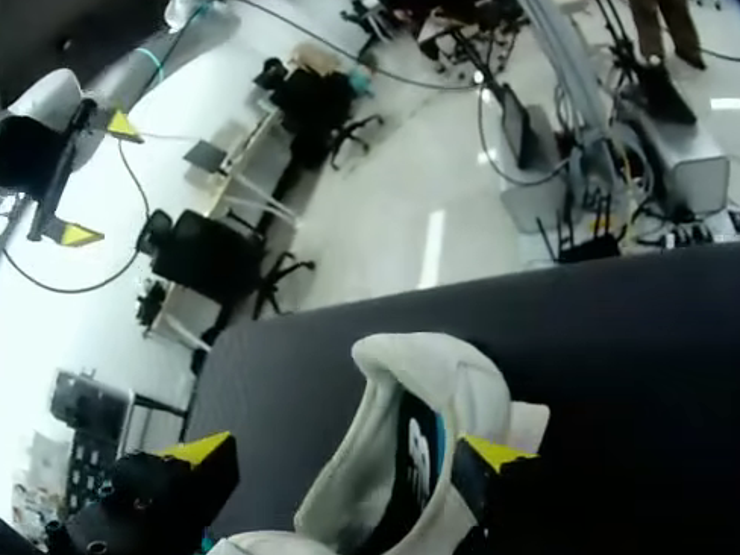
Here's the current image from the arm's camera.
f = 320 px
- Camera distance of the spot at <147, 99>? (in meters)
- About 2.527 m from the camera.
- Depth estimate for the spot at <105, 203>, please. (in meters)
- Roughly 2.165 m.
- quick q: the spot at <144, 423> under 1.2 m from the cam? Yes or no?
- No
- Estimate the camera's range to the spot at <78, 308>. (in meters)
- Looks like 1.846 m.
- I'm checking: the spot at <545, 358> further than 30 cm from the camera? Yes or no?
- No
